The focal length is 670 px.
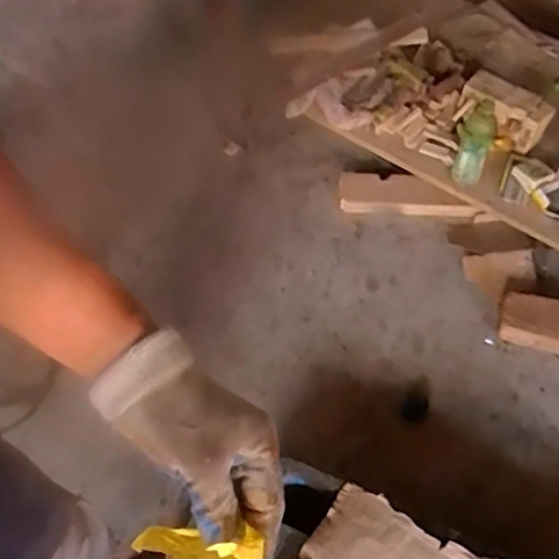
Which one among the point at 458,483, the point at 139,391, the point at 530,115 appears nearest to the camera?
the point at 139,391

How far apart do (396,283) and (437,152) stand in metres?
0.324

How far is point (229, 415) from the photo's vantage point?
0.412m

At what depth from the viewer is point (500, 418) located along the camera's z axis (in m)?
1.364

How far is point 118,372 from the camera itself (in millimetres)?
404

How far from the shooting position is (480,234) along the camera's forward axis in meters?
1.604

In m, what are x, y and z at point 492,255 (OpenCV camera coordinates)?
(0.506, -0.050, 1.574)

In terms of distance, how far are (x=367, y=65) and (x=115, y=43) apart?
0.892 m

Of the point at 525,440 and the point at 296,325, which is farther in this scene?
the point at 296,325

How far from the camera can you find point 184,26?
7.289 ft

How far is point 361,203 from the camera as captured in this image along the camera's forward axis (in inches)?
67.45

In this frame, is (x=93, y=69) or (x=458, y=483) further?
(x=93, y=69)

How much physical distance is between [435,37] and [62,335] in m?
1.601

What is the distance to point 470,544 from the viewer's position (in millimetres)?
1070

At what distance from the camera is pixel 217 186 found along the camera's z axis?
1.828 meters

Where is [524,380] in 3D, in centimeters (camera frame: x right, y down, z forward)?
(53.3, 22.2, 139.7)

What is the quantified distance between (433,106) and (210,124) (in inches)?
24.69

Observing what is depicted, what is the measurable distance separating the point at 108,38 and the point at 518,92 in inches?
49.98

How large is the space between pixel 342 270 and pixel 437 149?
0.361 m

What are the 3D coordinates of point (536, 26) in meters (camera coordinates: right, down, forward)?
(0.680, -0.652, 1.833)

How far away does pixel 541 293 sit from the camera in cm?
148.7

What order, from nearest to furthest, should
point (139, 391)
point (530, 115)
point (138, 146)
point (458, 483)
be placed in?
point (139, 391) → point (458, 483) → point (530, 115) → point (138, 146)

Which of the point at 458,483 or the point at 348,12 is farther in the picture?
the point at 348,12
